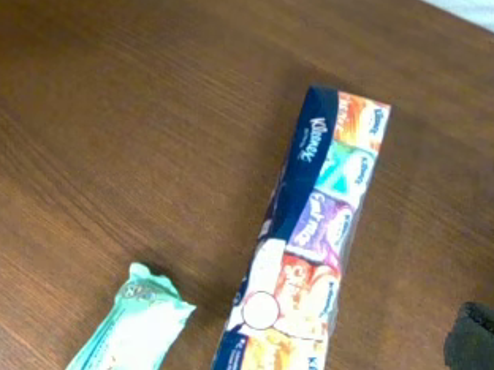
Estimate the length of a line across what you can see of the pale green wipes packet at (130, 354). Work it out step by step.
Actual span ≈ 5.4 cm
Edge pixels: (95, 334), (157, 369)
Span in pixels = √((157 − 95)² + (369 − 334)²) = 71 px
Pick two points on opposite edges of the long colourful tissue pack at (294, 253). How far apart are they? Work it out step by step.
Actual span ≈ 6.8 cm
Edge pixels: (256, 244), (345, 266)
Span in pixels = √((345 − 256)² + (266 − 244)²) = 92 px
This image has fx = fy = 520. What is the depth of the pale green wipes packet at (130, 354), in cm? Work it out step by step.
Distance = focal length × actual span ÷ span in pixels = 520 × 5.4 ÷ 71 = 39.5 cm
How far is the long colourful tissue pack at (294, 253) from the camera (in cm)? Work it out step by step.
Distance = focal length × actual span ÷ span in pixels = 520 × 6.8 ÷ 92 = 38.4 cm
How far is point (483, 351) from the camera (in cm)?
8.6
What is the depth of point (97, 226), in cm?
45.9
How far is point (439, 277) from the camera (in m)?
0.432
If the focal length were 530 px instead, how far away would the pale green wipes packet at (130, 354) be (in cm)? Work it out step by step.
Distance = focal length × actual span ÷ span in pixels = 530 × 5.4 ÷ 71 = 40.3 cm
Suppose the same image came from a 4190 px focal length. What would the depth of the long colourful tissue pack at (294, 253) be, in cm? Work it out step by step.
Distance = focal length × actual span ÷ span in pixels = 4190 × 6.8 ÷ 92 = 309.7 cm
